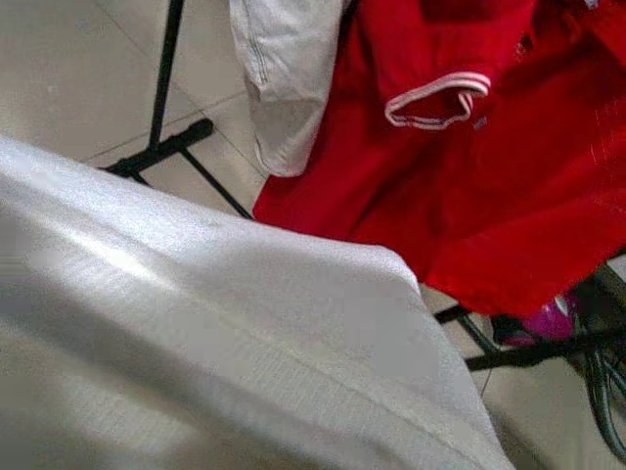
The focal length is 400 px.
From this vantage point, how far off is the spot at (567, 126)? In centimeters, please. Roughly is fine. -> Roughly 35 cm.
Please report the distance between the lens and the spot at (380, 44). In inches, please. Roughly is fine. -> Roughly 14 in.
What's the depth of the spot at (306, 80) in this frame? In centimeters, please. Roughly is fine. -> Roughly 43 cm.
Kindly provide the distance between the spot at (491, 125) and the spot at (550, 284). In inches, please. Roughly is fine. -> Roughly 7 in.
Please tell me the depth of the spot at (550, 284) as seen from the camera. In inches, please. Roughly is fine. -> Roughly 15 in.
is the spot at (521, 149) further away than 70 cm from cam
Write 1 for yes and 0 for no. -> 0
